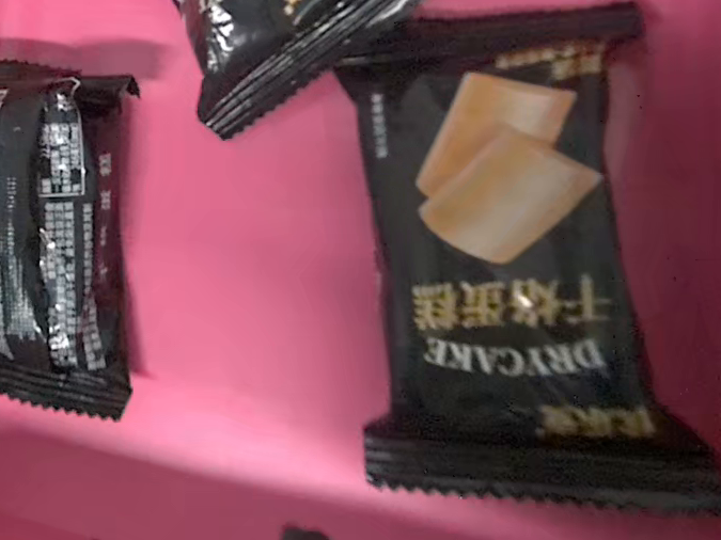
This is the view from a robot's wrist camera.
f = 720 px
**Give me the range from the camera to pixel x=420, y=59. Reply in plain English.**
Roughly 151 mm.

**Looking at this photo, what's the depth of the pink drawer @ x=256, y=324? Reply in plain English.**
169 mm or so.

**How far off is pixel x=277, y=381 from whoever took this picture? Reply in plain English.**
I'd say 168 mm.

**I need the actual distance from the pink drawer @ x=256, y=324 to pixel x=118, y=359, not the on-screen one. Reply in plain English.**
34 mm

